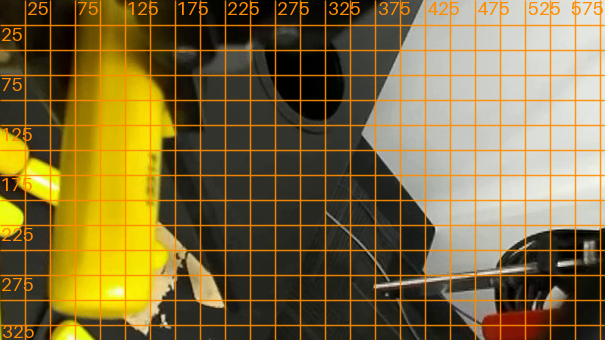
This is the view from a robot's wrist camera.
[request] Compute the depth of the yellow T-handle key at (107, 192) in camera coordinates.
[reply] The camera is 0.132m from the yellow T-handle key at (107, 192).
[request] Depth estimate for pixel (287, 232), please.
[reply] 0.406m or so.
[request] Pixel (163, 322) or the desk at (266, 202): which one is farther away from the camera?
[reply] The desk at (266, 202) is the more distant one.
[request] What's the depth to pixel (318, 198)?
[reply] The camera is 0.434m from pixel (318, 198).
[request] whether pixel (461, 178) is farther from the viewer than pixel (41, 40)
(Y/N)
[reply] Y.
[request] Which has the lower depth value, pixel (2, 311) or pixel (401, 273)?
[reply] Pixel (2, 311).
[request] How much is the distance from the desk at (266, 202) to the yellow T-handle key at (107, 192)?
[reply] It's about 0.267m.
